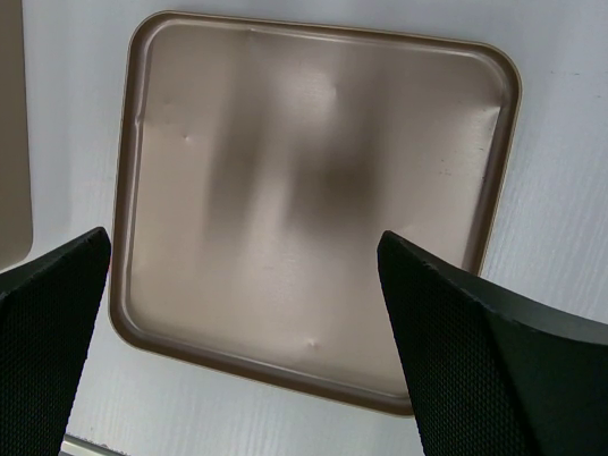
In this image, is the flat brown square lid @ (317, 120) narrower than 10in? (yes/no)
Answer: yes
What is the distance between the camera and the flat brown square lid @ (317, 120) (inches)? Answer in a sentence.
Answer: The distance from the camera to the flat brown square lid @ (317, 120) is 8.6in.
